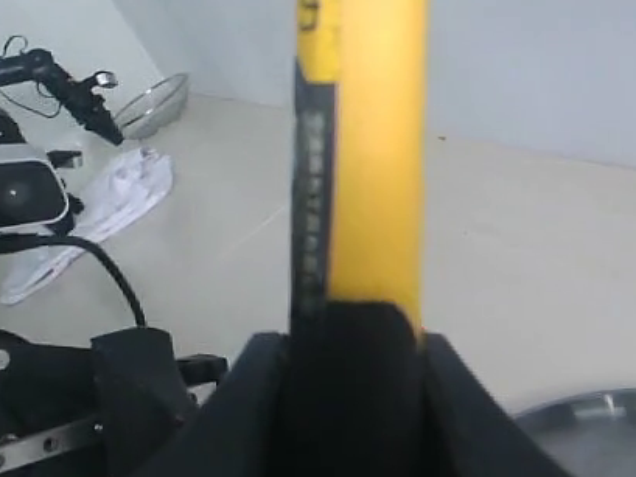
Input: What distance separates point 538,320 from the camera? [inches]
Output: 20.0 in
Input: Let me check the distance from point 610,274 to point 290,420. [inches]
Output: 18.1 in
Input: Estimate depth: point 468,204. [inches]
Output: 26.8 in
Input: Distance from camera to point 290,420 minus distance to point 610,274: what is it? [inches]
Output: -16.4 in
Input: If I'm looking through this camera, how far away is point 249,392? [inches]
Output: 3.5 in
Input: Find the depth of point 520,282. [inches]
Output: 21.7 in
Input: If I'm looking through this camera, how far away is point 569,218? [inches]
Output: 22.9 in
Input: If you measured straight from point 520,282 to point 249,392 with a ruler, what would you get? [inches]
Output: 19.1 in
